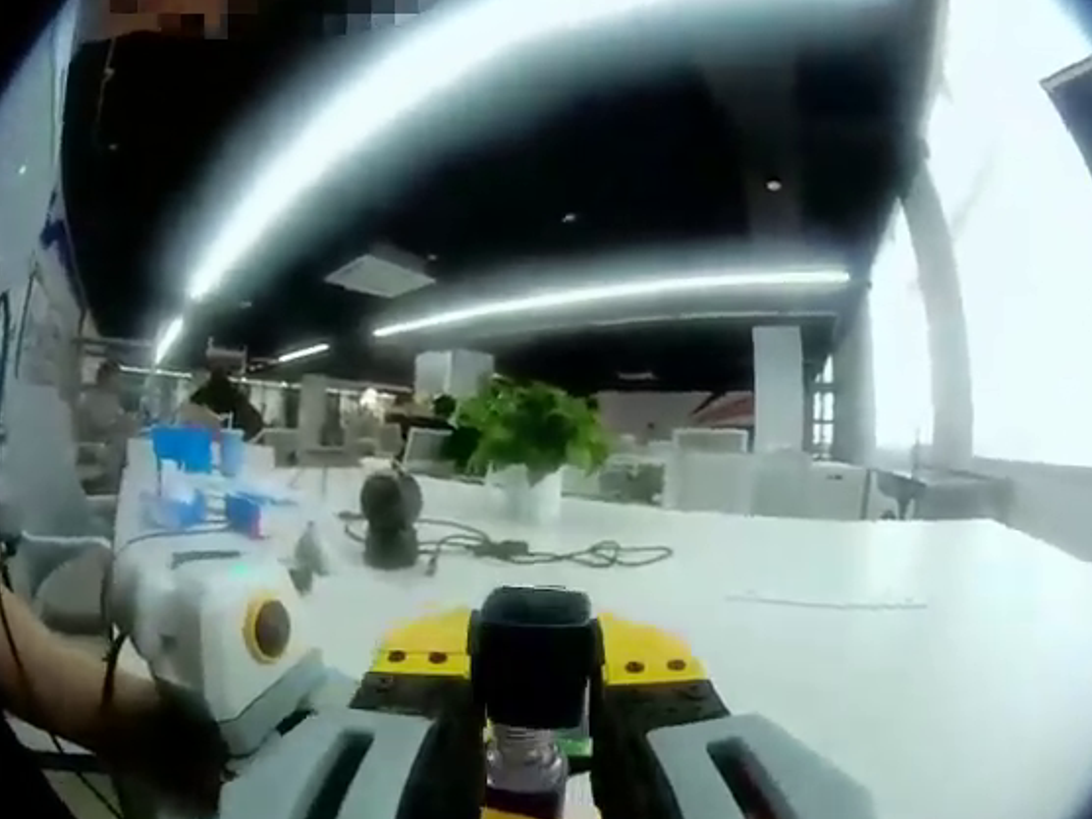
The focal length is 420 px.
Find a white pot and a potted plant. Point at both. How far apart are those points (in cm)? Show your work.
White pot: pixel (527, 503), depth ≈ 92.2 cm
Potted plant: pixel (531, 433), depth ≈ 87.1 cm
Offset across the image ≈ 16.2 cm
Depth offset = 92.2 - 87.1 = 5.1 cm
Total distance = sqrt(offset across the image^2 + depth offset^2) = sqrt(16.2^2 + 5.1^2) = 17.0 cm
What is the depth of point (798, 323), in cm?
402.7
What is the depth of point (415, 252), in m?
3.36
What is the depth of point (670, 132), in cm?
189.8
